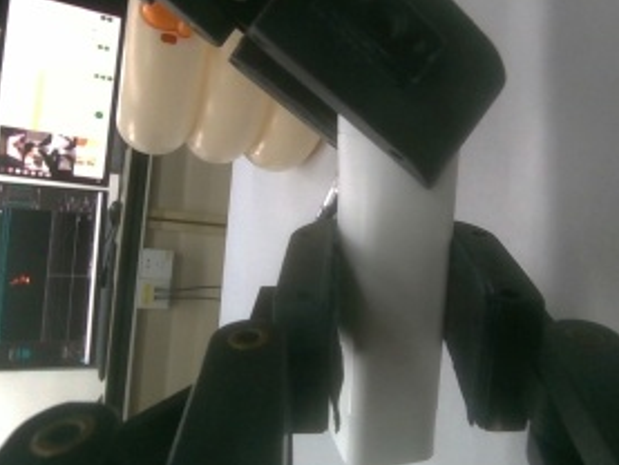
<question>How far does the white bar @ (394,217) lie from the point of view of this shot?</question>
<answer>79 mm</answer>
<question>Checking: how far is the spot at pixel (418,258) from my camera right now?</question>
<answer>81 mm</answer>
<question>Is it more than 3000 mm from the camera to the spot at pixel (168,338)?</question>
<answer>no</answer>
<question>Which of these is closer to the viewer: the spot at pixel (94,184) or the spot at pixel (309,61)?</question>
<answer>the spot at pixel (309,61)</answer>
